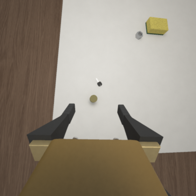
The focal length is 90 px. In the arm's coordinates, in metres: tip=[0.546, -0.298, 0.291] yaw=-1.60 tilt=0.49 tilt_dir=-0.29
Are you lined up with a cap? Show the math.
Cap: at (93, 98)
Going straight down, the gripper lands at: (89, 107)
Gap right in the image ≈ 0.016 m
Gap up in the image ≈ 0.036 m
Image right, in the arm's axes = (cos(yaw), sin(yaw)) = (cos(-1.60), sin(-1.60)) = (-0.029, -1.000)
Image up, in the arm's axes = (-sin(yaw), cos(yaw)) = (1.000, -0.029)
Move = gap right · image right + gap up · image up = 0.016 · (-0.029, -1.000) + 0.036 · (1.000, -0.029) = (0.036, -0.017) m
Target = tip + move = (0.546, -0.298) + (0.036, -0.017) = (0.582, -0.315) m
Length of the move = √(0.036² + (-0.017)²) = 0.040 m
Lined up (within 0.02 m)? 0.040 ≥ 0.02, so no
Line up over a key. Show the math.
Key: at (98, 83)
Going straight down, the gripper lands at: (89, 107)
Gap right in the image ≈ 0.042 m
Gap up in the image ≈ 0.113 m
Image right, in the arm's axes = (cos(yaw), sin(yaw)) = (cos(-1.60), sin(-1.60)) = (-0.029, -1.000)
Image up, in the arm's axes = (-sin(yaw), cos(yaw)) = (1.000, -0.029)
Move = gap right · image right + gap up · image up = 0.042 · (-0.029, -1.000) + 0.113 · (1.000, -0.029) = (0.112, -0.045) m
Target = tip + move = (0.546, -0.298) + (0.112, -0.045) = (0.658, -0.343) m
Length of the move = √(0.112² + (-0.045)²) = 0.121 m
Lined up already (within 0.02 m)? 0.121 ≥ 0.02, so no
